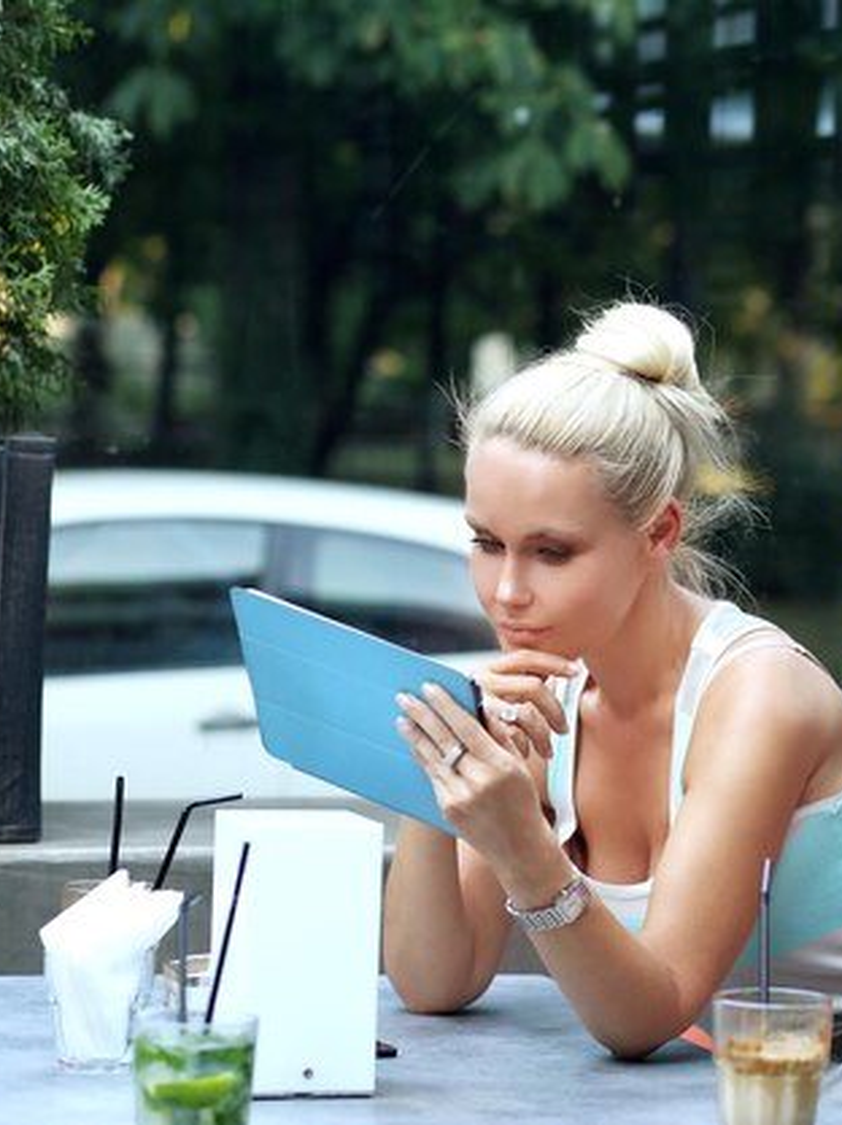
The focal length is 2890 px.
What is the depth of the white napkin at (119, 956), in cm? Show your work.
Opposite edges: (127, 871), (60, 1063)
Real span ~ 16.9 cm
Span in pixels = sqrt((127 - 60)**2 + (1063 - 871)**2) = 203 px
Distance = focal length * real span / span in pixels = 2890 * 16.9 / 203 = 240.6 cm
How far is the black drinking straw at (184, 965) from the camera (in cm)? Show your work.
Opposite edges: (187, 895), (178, 1018)
Real span ~ 9.8 cm
Span in pixels = sqrt((187 - 178)**2 + (1018 - 895)**2) = 123 px
Distance = focal length * real span / span in pixels = 2890 * 9.8 / 123 = 230.3 cm
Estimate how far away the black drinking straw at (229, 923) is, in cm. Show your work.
Opposite edges: (248, 841), (206, 1027)
Real span ~ 14.9 cm
Span in pixels = sqrt((248 - 206)**2 + (1027 - 841)**2) = 191 px
Distance = focal length * real span / span in pixels = 2890 * 14.9 / 191 = 225.5 cm
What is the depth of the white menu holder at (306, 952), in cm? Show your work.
Opposite edges: (299, 809), (292, 1097)
Real span ~ 23.4 cm
Span in pixels = sqrt((299 - 292)**2 + (1097 - 809)**2) = 288 px
Distance = focal length * real span / span in pixels = 2890 * 23.4 / 288 = 234.8 cm
